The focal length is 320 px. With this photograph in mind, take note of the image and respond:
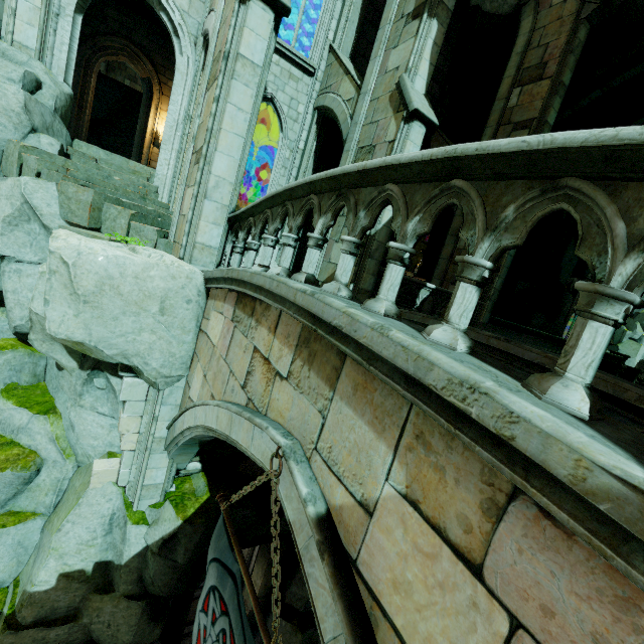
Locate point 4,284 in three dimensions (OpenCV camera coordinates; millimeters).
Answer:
(-7314, -869, 7418)

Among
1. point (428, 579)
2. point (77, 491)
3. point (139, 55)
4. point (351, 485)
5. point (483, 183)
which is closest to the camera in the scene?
point (428, 579)

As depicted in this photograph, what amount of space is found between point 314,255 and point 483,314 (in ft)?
32.8

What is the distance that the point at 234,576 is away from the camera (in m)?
3.18

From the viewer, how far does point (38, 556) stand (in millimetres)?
6965

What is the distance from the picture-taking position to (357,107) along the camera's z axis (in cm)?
969

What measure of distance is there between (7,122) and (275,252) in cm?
791

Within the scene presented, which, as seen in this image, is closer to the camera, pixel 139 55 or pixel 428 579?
pixel 428 579

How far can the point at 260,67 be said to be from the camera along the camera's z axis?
5.91 metres

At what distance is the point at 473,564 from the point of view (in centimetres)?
155

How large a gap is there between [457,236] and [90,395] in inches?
518

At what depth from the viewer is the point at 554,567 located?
1.29 meters

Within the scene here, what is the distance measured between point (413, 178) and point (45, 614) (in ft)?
34.9

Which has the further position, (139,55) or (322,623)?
(139,55)

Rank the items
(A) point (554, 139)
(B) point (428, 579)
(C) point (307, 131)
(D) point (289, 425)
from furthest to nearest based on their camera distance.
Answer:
(C) point (307, 131), (D) point (289, 425), (B) point (428, 579), (A) point (554, 139)

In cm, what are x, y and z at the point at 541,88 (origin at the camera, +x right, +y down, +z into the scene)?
(761, -809, 1114)

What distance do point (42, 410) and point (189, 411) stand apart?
480 centimetres

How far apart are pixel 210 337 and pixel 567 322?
29.0 metres

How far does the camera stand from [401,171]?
2.63 m

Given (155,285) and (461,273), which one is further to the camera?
(155,285)

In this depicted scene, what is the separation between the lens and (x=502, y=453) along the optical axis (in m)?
1.41

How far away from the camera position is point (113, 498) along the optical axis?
7070 millimetres

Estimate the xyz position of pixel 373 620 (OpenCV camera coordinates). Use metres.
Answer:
(0.32, 1.83, 1.97)
